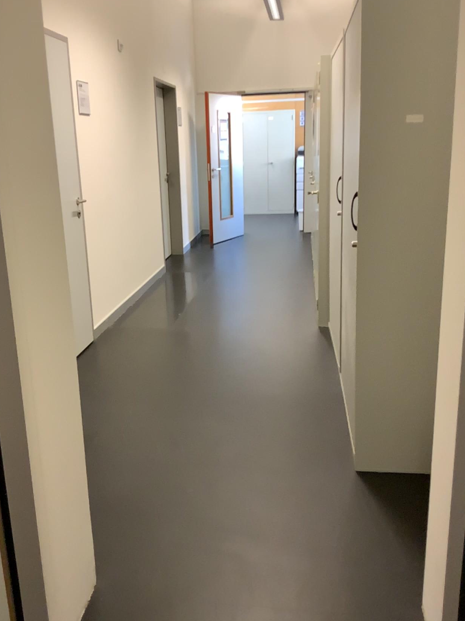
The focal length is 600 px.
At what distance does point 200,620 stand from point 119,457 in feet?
3.39

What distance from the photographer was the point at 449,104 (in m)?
1.91

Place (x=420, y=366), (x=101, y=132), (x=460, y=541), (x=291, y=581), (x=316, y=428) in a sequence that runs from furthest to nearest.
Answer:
(x=101, y=132) > (x=316, y=428) > (x=420, y=366) > (x=291, y=581) > (x=460, y=541)

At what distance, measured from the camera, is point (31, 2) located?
1.34 metres

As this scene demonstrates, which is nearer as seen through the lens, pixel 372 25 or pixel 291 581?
pixel 291 581

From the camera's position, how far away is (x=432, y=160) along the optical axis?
7.10 feet

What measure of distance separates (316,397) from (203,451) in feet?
2.64

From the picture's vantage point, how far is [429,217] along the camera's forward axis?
221 cm

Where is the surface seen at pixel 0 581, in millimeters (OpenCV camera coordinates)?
(-459, 535, 1193)

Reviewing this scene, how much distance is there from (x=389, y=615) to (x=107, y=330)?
3.12 meters

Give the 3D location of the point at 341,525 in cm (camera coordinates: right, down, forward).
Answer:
(39, 77, 219)

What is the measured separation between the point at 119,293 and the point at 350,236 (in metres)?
2.81

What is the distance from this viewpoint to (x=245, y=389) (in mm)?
3389

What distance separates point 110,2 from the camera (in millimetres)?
4650

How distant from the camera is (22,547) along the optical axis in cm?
131

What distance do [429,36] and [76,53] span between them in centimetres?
270

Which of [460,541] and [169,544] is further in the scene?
[169,544]

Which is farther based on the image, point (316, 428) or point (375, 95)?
point (316, 428)

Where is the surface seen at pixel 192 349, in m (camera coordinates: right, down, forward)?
(-0.27, 0.26, 4.03)

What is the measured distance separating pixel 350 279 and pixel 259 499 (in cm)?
94

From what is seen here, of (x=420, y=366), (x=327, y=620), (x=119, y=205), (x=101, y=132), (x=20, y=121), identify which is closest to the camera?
(x=20, y=121)

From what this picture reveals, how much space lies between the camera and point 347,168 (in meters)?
2.31

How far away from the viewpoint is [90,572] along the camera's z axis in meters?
1.89
